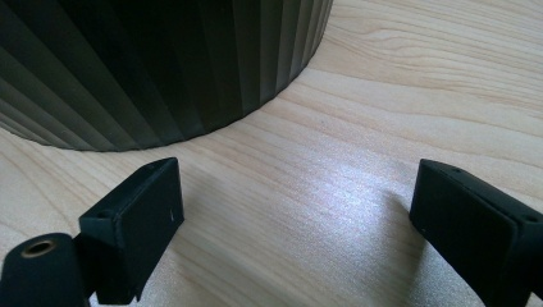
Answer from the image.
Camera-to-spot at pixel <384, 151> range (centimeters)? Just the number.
11.2
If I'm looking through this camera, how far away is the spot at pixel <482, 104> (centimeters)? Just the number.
12.4
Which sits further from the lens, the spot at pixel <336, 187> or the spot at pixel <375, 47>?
spot at pixel <375, 47>
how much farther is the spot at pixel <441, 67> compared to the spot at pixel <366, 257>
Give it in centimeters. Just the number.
4.1
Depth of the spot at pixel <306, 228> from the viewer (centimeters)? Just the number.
9.8
